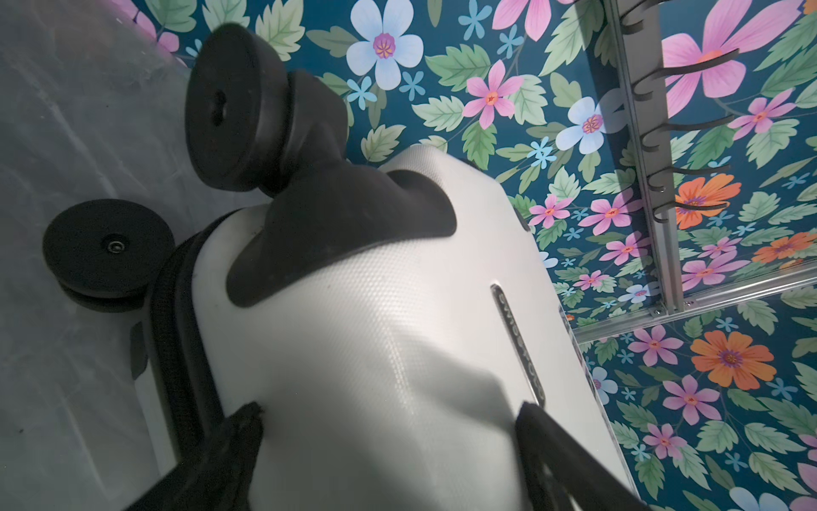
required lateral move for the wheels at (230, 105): left
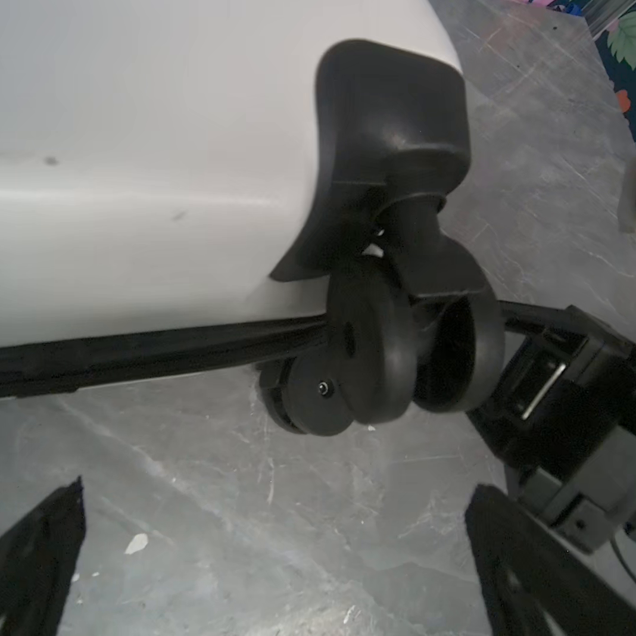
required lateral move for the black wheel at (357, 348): right
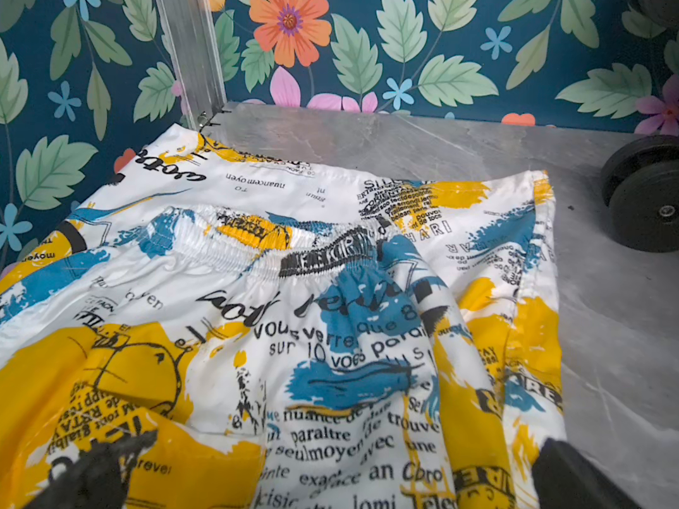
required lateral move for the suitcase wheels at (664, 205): right
